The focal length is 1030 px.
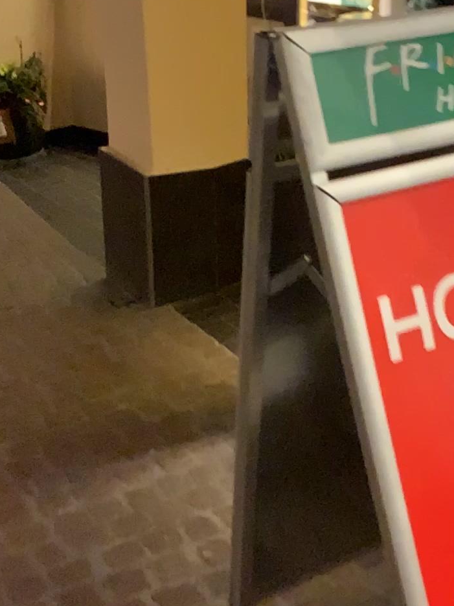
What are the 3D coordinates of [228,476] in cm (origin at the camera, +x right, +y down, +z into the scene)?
(0, 43, 256)

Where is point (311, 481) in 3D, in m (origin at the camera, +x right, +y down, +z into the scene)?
(0.19, 0.40, 2.28)

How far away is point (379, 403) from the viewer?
1.32 metres

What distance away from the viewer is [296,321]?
261 centimetres

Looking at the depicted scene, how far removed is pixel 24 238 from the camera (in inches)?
187

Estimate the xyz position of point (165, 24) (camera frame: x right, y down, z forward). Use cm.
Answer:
(-20, -92, 339)

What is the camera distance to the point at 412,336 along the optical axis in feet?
4.43

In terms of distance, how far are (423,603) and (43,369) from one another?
217 centimetres

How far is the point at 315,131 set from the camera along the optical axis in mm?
1287

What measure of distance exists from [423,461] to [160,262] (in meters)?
2.41

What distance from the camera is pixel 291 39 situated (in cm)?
128

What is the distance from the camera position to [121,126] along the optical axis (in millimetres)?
3527

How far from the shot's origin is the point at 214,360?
3315 millimetres

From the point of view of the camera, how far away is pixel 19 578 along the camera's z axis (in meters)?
2.27
